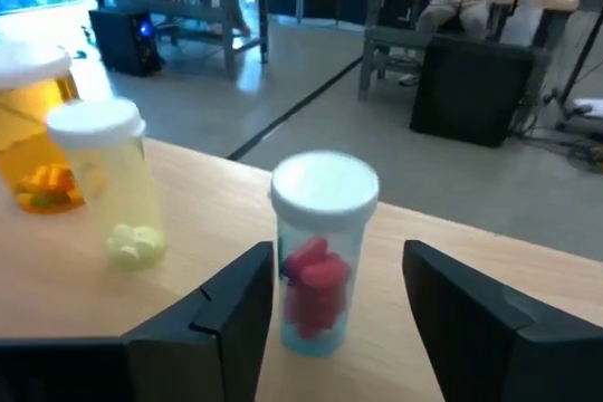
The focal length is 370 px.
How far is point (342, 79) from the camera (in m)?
3.25
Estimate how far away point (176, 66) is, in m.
3.42
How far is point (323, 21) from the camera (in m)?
4.72
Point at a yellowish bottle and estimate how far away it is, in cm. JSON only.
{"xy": [97, 127], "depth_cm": 11.2}
